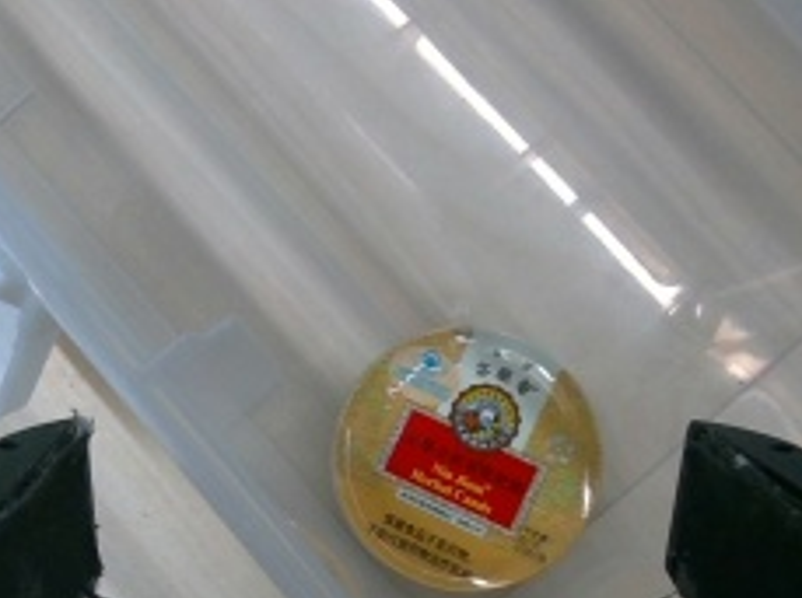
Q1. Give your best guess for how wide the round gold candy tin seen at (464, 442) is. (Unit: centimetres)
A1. 6.7 centimetres

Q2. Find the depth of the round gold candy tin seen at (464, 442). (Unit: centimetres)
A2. 19.6 centimetres

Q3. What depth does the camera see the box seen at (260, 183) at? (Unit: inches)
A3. 9.1 inches

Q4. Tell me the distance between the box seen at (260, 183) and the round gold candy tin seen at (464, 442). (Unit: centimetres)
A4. 10.2 centimetres

